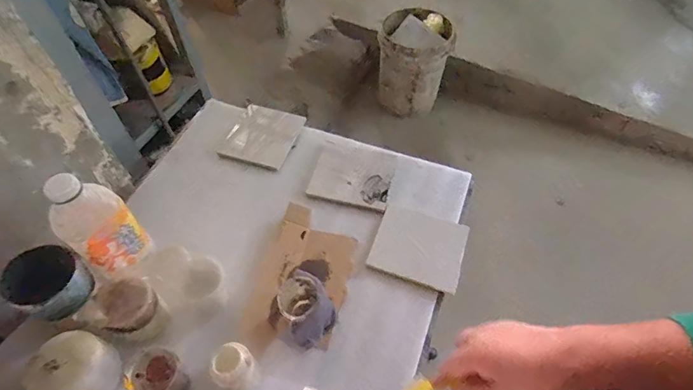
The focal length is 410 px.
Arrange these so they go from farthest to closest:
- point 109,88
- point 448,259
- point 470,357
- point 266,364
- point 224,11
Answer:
1. point 224,11
2. point 109,88
3. point 448,259
4. point 266,364
5. point 470,357

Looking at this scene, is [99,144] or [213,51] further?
[213,51]

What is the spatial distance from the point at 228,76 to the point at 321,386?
1382 millimetres

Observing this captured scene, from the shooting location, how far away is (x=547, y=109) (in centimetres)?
188.0

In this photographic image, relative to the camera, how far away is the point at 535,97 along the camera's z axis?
1848mm

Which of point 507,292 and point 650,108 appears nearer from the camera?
point 507,292

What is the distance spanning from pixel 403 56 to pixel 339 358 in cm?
128.4

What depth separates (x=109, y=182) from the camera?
0.760m

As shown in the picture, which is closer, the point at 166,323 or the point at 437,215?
the point at 166,323

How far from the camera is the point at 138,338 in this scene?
1.974ft

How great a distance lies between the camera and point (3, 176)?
1.933 ft

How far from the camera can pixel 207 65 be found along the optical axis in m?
1.628

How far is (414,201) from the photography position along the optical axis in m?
0.757

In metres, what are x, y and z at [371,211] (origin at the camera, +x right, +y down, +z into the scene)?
(0.046, 0.031, 0.754)

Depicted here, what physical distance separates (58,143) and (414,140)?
1.438m

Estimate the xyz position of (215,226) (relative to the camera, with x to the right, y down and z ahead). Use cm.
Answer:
(-26.1, 6.3, 82.0)

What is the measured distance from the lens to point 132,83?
3.921 feet

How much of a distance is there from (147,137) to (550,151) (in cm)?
167.4

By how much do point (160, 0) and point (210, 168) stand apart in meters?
0.714

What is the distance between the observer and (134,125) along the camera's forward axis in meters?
1.200

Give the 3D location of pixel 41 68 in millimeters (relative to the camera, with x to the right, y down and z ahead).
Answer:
(-434, -179, 586)

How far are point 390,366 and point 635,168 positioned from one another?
1.812 metres

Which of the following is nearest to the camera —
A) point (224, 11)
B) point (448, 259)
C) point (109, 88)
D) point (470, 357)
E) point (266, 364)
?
point (470, 357)
